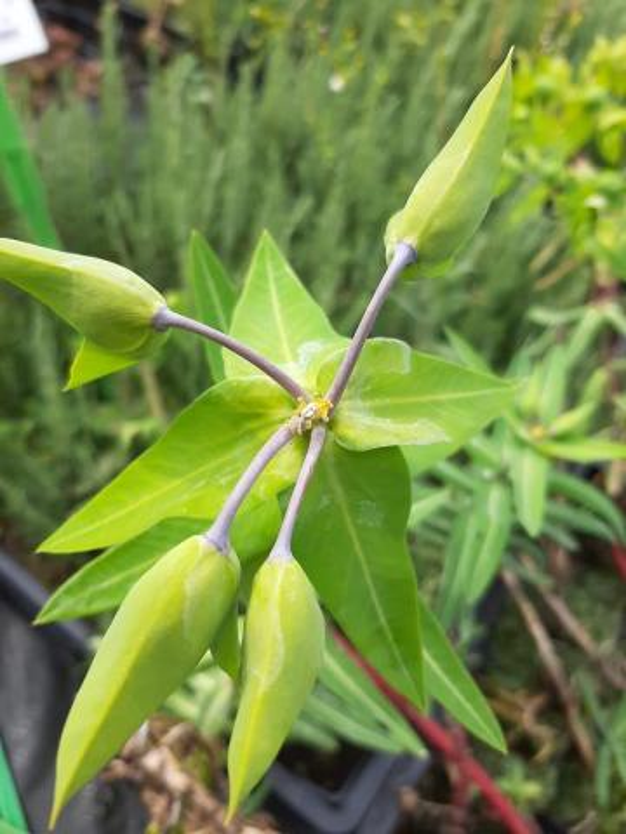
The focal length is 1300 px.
The longest side of the seed pod near [145, 657] is approximately 2 inches.
Relative to the camera, the branching stem near [369, 320] sits at a depth of 8 inches.
Measured from the camera, the seed pod near [145, 657] is 8 inches away.
